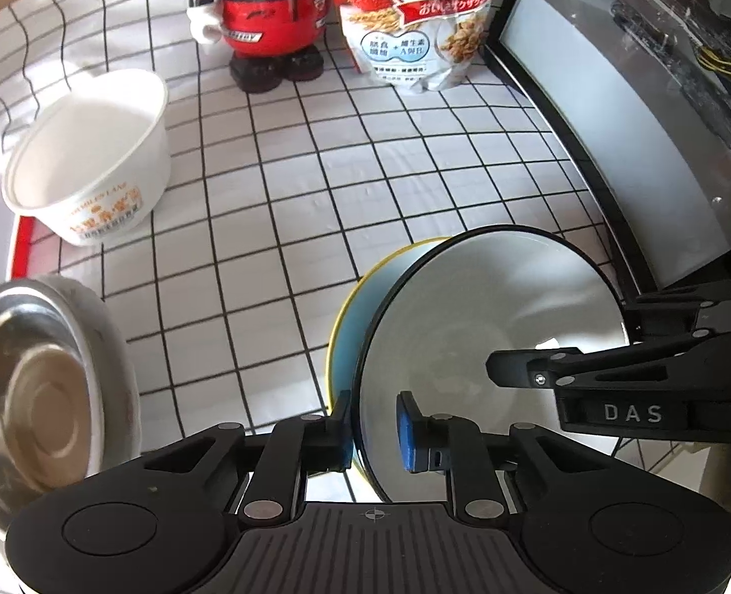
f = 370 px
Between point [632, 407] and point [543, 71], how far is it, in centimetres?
36.9 cm

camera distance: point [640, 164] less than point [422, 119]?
Yep

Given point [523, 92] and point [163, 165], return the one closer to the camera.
Point [163, 165]

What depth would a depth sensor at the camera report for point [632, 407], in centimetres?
9.1 cm

